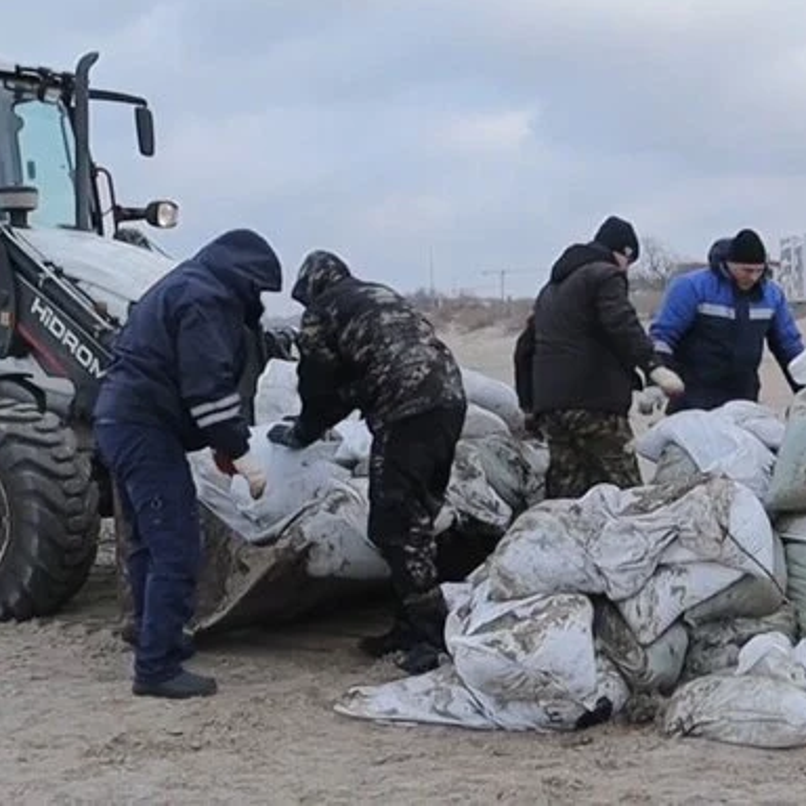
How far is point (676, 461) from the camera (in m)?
6.160
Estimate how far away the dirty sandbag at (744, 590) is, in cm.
528.5
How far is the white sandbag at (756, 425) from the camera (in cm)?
618.9
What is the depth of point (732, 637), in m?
5.305
